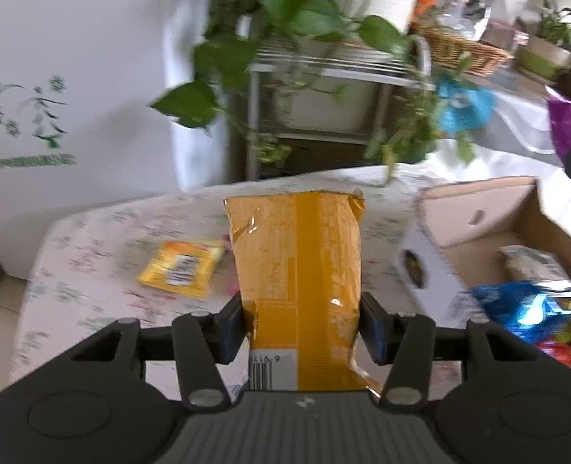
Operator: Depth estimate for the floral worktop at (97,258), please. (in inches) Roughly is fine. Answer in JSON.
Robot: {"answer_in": 12}
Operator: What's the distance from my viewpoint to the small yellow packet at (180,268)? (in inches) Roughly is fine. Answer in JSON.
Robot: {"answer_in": 11}
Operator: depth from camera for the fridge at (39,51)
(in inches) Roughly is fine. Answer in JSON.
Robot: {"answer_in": 10}
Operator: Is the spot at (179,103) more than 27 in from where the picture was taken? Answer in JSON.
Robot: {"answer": false}
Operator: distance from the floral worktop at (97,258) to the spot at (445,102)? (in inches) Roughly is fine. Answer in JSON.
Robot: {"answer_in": 17}
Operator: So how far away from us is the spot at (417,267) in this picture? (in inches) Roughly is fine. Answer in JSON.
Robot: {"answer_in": 11}
